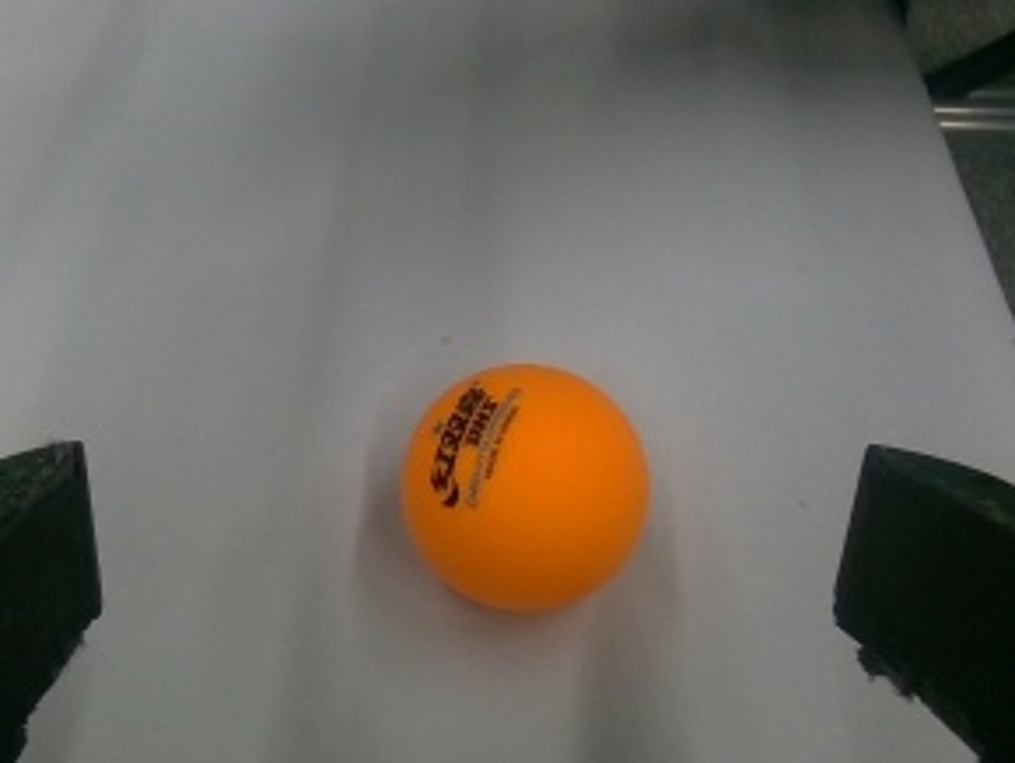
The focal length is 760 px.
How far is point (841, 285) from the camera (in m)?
0.170
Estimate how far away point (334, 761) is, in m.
0.128
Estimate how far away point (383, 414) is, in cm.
16.0
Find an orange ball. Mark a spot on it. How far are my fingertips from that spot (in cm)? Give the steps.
Where the fingertips would meet: at (463, 470), depth: about 11.4 cm
Orange ball: at (526, 491), depth: about 11.1 cm
Ahead = object depth - fingertip depth = 11.1 - 11.4 = -0.3 cm
Right of the fingertips: about 0.9 cm
Down from the fingertips: about 0.3 cm
Distance = sqrt(ahead^2 + right^2 + down^2) = sqrt((-0.3)^2 + 0.9^2 + 0.3^2) = 1.0 cm
